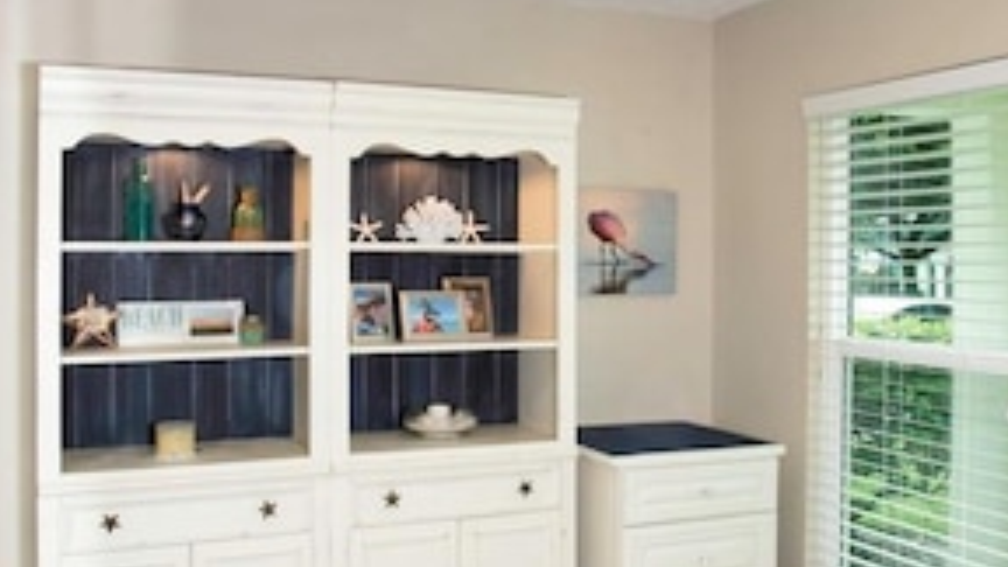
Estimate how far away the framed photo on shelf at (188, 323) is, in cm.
412.5
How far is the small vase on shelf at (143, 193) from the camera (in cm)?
399.8
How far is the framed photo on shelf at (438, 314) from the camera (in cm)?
446.1
